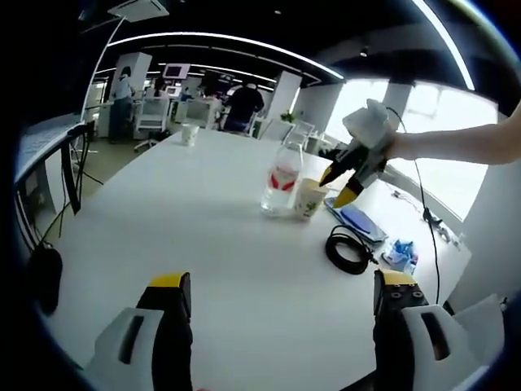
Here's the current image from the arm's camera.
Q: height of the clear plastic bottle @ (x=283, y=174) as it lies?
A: about 14.5 centimeters
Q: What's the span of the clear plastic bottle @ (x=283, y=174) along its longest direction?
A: about 15.5 centimeters
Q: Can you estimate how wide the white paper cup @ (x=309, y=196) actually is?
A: about 5.8 centimeters
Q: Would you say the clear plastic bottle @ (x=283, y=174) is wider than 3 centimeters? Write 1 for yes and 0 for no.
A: 1
